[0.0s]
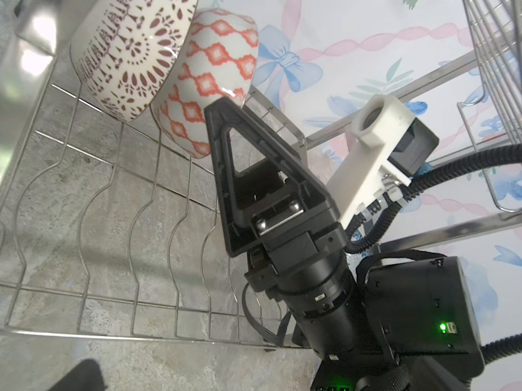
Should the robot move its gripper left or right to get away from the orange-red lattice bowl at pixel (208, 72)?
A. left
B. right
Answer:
B
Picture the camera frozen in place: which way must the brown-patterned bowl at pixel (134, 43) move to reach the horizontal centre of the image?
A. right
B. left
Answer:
A
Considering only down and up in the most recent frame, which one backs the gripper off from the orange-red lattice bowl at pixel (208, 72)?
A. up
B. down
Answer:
B
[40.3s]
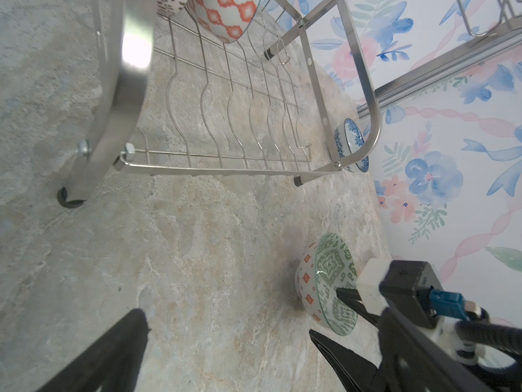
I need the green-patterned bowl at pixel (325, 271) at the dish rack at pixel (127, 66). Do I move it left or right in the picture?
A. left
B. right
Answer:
A
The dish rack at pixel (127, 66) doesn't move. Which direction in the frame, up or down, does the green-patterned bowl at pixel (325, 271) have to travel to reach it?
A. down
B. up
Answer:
B
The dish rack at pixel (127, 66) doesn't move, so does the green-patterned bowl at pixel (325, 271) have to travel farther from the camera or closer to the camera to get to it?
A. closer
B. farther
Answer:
A
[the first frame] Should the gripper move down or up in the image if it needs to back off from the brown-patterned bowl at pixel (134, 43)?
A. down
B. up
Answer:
A
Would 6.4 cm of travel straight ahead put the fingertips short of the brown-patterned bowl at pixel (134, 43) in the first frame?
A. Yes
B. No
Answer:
A
